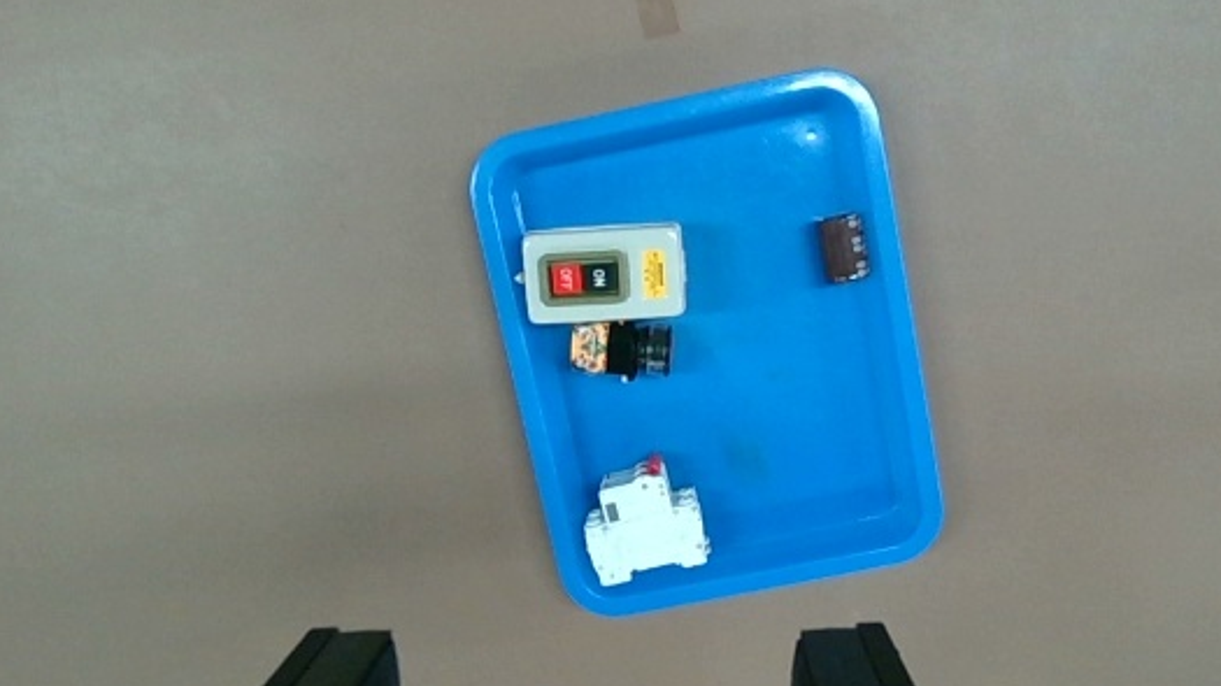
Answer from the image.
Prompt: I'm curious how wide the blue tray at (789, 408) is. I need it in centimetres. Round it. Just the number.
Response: 26

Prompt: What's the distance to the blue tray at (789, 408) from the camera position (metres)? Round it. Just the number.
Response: 0.62

